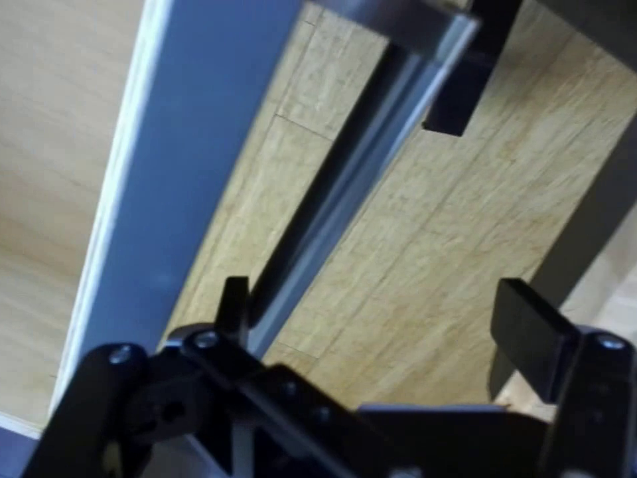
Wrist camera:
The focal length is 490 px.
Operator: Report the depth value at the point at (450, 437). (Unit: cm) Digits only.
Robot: 9.0
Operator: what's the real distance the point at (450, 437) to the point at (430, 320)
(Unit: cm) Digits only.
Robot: 124.2
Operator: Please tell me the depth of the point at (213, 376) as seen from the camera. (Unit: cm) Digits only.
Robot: 10.0
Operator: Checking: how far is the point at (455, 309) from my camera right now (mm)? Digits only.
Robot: 1266
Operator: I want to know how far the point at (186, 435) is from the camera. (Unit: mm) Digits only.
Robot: 114
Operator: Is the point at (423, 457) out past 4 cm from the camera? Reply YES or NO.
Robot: YES
